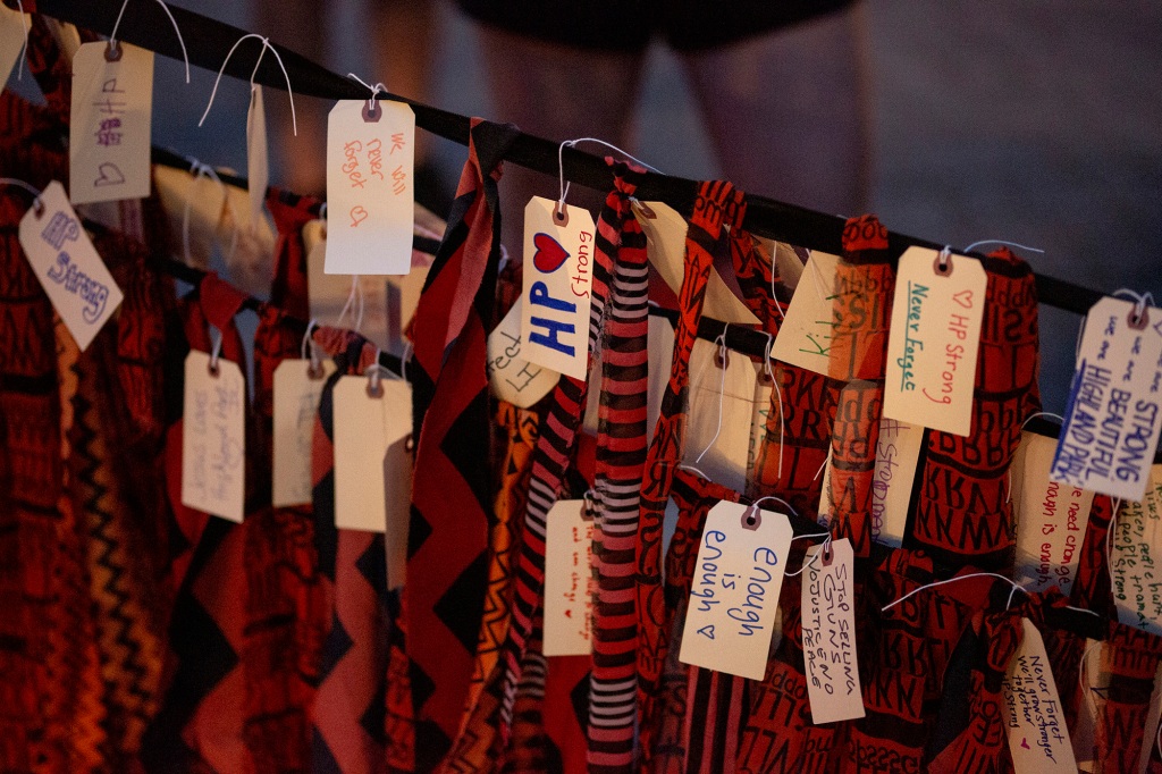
the paper tag seen at (x=934, y=341) longest dimension ... 106 mm.
the red and black textile seen at (x=454, y=453) width across ... 51 mm.
Distance (the striped fabric strip seen at (x=621, y=480), the red and black textile seen at (x=454, y=453)) ... 134 mm.
grip width for the paper tag seen at (x=934, y=341) ... 56 mm.
the red and black textile seen at (x=454, y=453) camera distance ... 1059 mm.
depth to the striped fabric strip seen at (x=621, y=480) ... 1001 mm.
